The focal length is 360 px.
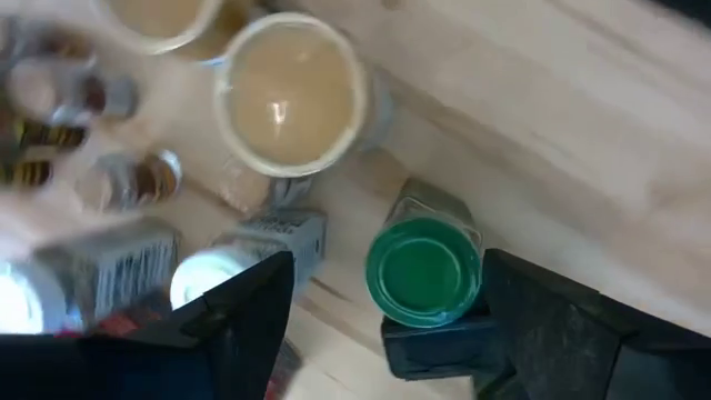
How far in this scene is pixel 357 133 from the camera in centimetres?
13.0

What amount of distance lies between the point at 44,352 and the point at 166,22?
138 mm

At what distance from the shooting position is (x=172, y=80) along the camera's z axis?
0.839 ft

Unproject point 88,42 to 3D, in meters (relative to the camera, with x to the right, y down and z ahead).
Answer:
(-0.198, -0.118, 0.261)

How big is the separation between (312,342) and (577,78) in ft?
0.820

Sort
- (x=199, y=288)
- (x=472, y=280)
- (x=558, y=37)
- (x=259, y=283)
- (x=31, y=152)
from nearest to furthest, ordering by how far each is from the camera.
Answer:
1. (x=259, y=283)
2. (x=472, y=280)
3. (x=199, y=288)
4. (x=558, y=37)
5. (x=31, y=152)

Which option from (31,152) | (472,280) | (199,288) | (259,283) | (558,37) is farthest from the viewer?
(31,152)

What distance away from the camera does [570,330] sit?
0.231ft

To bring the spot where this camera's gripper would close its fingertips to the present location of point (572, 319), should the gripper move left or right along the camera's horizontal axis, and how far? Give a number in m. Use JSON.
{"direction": "right", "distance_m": 0.032}

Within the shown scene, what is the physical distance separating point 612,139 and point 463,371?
0.524ft

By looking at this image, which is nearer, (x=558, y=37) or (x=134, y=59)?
(x=558, y=37)

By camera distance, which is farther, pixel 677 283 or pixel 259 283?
pixel 677 283

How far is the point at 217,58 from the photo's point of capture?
0.514 feet

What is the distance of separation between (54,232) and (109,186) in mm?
143

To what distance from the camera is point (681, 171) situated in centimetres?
20.6

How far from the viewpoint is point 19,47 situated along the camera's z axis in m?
0.216

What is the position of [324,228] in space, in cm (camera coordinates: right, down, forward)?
(-2.3, 1.8, 25.0)

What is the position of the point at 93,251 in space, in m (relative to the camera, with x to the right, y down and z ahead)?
(-0.158, 0.029, 0.212)

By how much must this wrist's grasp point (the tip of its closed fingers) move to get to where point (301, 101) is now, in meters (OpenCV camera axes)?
(-0.030, -0.056, 0.020)

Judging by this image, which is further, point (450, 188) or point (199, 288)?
point (450, 188)

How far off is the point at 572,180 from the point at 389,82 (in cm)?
12.8

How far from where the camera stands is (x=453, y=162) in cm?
23.0

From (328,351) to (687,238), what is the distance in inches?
9.60

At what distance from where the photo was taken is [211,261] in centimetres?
15.3

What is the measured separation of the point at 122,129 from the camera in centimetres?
27.0

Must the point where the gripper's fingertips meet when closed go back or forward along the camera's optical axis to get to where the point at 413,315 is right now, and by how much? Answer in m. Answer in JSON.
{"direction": "forward", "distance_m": 0.031}

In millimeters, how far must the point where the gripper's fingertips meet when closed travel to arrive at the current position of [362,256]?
144
